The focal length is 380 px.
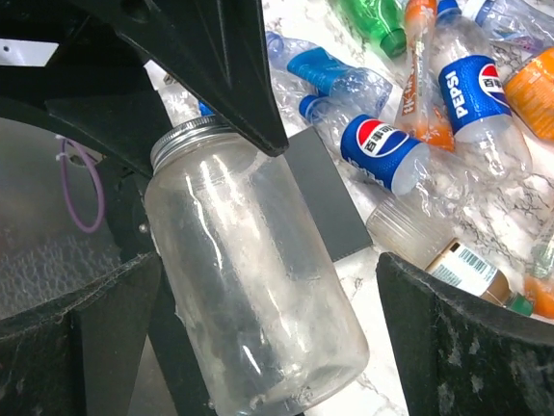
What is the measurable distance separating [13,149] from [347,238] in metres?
0.565

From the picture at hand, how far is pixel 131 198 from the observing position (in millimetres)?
533

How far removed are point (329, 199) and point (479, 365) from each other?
14.38 inches

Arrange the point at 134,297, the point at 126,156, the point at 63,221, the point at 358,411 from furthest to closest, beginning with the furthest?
1. the point at 63,221
2. the point at 358,411
3. the point at 126,156
4. the point at 134,297

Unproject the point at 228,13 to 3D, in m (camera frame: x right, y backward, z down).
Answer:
(-0.020, -0.159, -0.082)

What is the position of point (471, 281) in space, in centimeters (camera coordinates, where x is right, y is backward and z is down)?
(18.1, -34.6, 6.8)

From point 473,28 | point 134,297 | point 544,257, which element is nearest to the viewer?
point 134,297

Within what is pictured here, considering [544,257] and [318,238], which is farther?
[544,257]

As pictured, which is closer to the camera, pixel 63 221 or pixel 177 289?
pixel 177 289

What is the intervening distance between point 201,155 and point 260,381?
0.092m

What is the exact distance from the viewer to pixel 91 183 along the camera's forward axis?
1.838ft

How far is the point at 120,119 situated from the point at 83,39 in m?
0.039

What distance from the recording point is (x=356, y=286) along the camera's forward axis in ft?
1.393

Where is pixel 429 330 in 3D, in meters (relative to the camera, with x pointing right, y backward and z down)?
(0.038, -0.093, 0.031)

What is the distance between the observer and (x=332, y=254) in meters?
0.417

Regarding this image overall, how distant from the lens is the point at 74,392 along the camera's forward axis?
8.8 centimetres

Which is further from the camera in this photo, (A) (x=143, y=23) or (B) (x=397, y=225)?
(B) (x=397, y=225)

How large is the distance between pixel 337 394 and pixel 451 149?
0.291m

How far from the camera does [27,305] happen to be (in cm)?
53.8

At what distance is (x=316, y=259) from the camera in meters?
0.153

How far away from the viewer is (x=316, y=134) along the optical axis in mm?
456

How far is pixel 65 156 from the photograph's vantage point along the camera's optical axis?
58.5cm

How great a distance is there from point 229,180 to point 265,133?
0.026 m
